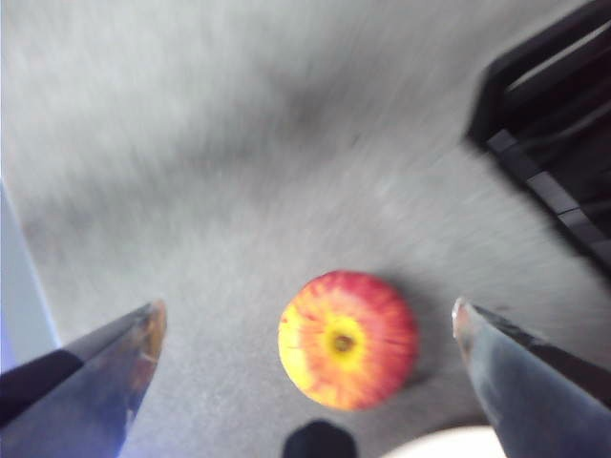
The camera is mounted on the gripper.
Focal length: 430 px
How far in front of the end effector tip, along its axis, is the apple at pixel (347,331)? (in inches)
2
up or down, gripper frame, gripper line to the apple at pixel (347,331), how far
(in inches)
down by 2
